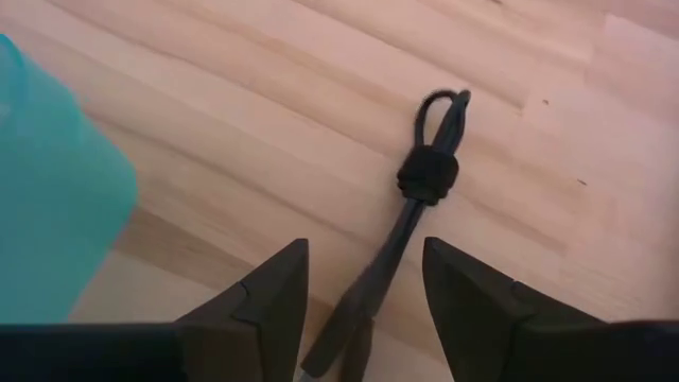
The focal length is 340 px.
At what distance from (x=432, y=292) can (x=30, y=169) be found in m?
0.107

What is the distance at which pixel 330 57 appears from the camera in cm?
15.5

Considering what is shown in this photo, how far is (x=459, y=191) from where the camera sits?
14.2cm

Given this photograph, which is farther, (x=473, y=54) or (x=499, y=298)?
(x=473, y=54)

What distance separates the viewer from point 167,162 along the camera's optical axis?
13.9 centimetres

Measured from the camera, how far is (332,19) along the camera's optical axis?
0.161 m

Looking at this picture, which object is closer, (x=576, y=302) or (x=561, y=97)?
(x=576, y=302)

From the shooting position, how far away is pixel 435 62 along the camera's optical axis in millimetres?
157

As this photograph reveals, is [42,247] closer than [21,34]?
Yes

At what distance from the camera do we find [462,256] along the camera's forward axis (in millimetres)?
91

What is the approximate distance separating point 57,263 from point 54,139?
0.044 metres

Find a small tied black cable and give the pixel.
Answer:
[425,174]

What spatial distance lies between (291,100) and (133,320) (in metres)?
0.105

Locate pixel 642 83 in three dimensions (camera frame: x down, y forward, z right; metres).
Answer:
(-0.051, 0.159, 0.142)

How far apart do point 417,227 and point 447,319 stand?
5.2cm

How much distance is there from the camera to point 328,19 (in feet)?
0.528

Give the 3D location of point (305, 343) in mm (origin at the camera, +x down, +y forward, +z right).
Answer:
(54, 124, -12)

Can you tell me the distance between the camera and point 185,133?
0.143 m
